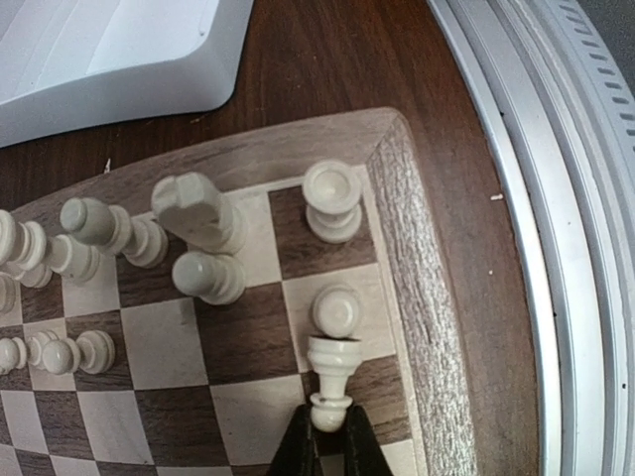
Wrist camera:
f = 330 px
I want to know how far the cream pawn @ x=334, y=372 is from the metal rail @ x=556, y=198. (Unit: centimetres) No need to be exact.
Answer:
About 13 centimetres.
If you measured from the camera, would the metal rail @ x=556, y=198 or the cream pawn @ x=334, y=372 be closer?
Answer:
The cream pawn.
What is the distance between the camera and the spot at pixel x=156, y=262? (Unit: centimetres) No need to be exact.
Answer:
About 10 centimetres.
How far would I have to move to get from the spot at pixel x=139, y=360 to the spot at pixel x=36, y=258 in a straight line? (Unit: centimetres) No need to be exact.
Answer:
About 5 centimetres.
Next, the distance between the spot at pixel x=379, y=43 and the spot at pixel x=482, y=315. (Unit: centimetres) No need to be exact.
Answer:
About 14 centimetres.
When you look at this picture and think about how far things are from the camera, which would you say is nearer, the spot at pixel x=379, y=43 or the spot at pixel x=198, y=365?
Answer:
The spot at pixel x=198, y=365.
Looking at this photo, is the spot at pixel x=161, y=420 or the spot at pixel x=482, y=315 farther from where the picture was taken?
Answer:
The spot at pixel x=482, y=315.
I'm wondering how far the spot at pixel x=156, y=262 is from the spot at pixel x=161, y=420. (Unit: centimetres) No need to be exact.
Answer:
About 6 centimetres.
